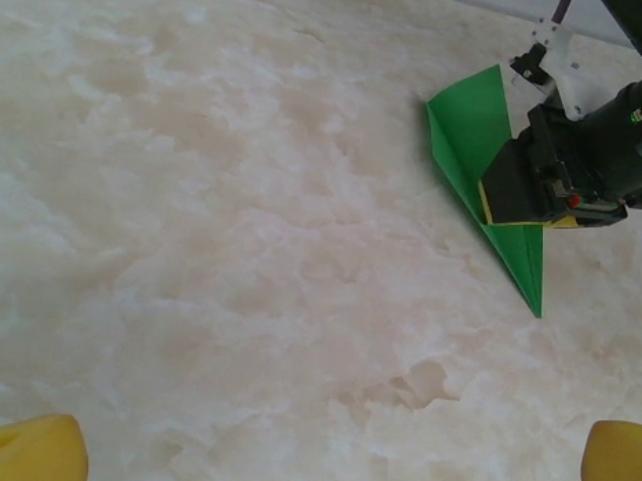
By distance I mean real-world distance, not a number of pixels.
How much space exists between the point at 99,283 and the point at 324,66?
0.868 feet

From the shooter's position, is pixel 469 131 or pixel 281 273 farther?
pixel 469 131

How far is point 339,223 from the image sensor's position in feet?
1.190

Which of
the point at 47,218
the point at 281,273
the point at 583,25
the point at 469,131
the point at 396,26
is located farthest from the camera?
the point at 583,25

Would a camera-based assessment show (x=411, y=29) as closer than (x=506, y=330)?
No

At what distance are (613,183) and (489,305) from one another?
11.1cm

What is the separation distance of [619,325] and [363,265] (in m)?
0.219

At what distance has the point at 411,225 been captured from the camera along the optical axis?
387 mm

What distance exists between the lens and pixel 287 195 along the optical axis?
35.9cm

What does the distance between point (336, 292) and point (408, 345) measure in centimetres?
5.4

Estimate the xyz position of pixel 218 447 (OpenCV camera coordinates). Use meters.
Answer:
(-0.049, 0.098, 0.257)

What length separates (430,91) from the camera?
490mm

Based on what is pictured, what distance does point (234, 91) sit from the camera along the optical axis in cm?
39.4

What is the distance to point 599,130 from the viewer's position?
12.71 inches

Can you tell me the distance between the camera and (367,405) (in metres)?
0.297

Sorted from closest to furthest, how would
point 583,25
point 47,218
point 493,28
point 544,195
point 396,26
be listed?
1. point 47,218
2. point 544,195
3. point 396,26
4. point 493,28
5. point 583,25

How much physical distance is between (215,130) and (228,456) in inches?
8.28

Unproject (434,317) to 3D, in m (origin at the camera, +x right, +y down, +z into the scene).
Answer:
(0.074, 0.050, 0.349)

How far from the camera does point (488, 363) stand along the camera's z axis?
345 millimetres

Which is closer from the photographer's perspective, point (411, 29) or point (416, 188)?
point (416, 188)

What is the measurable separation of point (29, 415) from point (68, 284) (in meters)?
0.066

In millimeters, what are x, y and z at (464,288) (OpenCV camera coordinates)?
(100, 33, 373)

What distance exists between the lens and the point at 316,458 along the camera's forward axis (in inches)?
10.66
